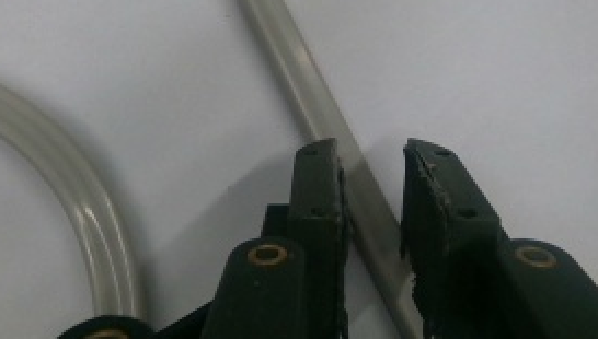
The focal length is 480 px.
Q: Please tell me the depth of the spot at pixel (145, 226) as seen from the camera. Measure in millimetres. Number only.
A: 101
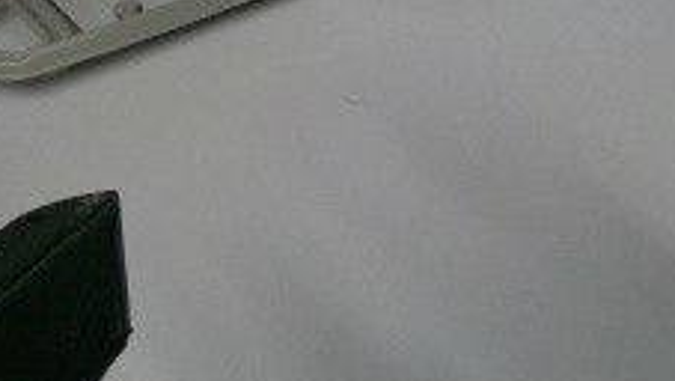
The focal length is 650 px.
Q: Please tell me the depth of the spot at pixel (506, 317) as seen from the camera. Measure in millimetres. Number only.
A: 160
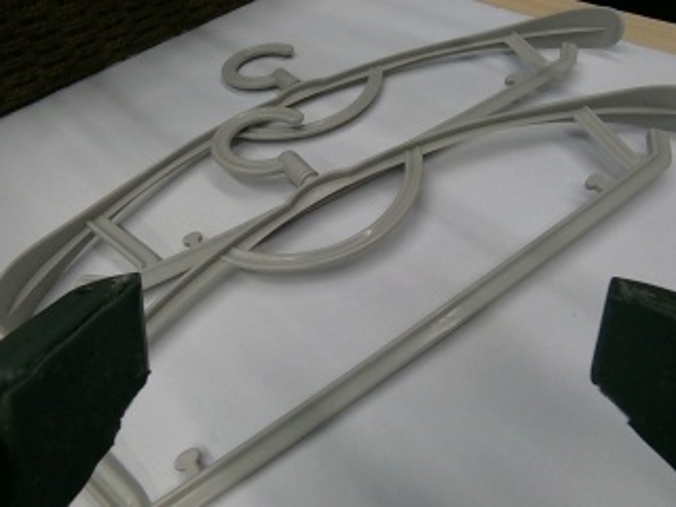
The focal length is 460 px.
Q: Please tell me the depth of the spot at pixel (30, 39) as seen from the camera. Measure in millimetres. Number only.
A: 326
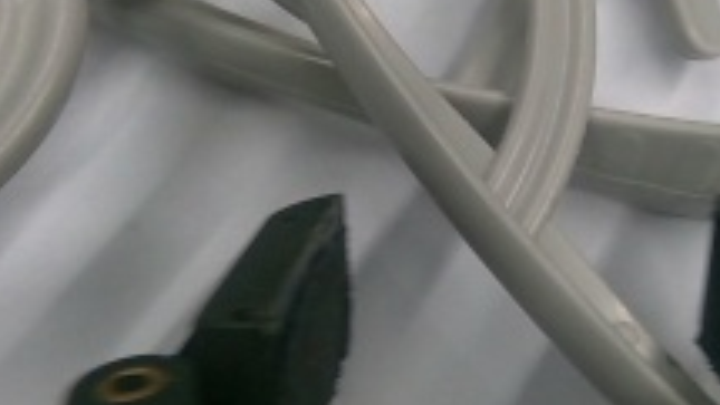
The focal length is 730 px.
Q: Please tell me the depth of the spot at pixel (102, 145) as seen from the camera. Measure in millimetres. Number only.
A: 127
